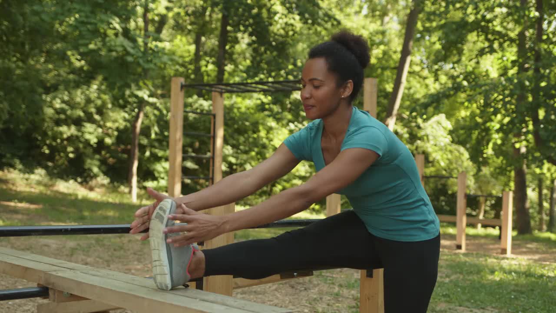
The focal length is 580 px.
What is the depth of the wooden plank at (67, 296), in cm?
225.6
